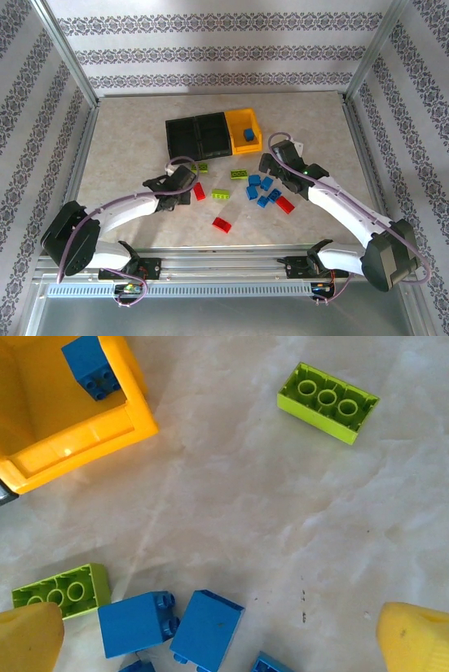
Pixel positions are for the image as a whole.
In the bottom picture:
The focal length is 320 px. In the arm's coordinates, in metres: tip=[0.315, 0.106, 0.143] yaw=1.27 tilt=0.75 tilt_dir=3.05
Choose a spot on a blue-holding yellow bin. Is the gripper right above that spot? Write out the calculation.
Blue-holding yellow bin: pixel (80, 448)
Going straight down, the gripper lands at: (257, 602)
Gap right in the picture ~ -0.121 m
Gap up in the picture ~ 0.109 m
Picture right, in the arm's axes = (cos(yaw), sin(yaw)) = (cos(1.27), sin(1.27)) = (0.296, 0.955)
Picture up, in the arm's axes = (-sin(yaw), cos(yaw)) = (-0.955, 0.296)
Move = gap right * picture right + gap up * picture up = -0.121 * (0.296, 0.955) + 0.109 * (-0.955, 0.296) = (-0.140, -0.083) m
Goal = tip + move = (0.315, 0.106) + (-0.140, -0.083) = (0.175, 0.023) m
Distance to move = sqrt((-0.140)**2 + (-0.083)**2) = 0.163 m
Lined up (within 0.02 m)? 0.163 >= 0.02, so no
